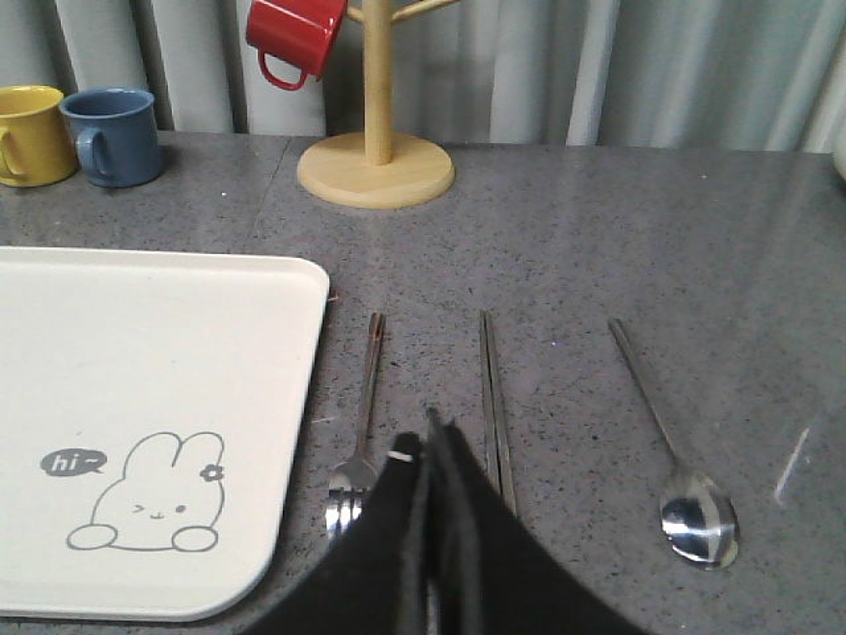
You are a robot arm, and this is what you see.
- the spoon located at (697, 515) vertical misalignment, end effector frame: Down 137 mm
- L/R of the spoon located at (697, 515) w.r.t. gripper: Right
- remaining stroke from fingertips to the slim handle located at (377, 320): 303 mm
- nearer jaws the fork located at (353, 476) vs the white plate located at (156, 369): The fork
- lateral gap from the jaws to the slim handle located at (377, 320): Left 33 mm
- gripper advance to level with the spoon located at (697, 515): 165 mm
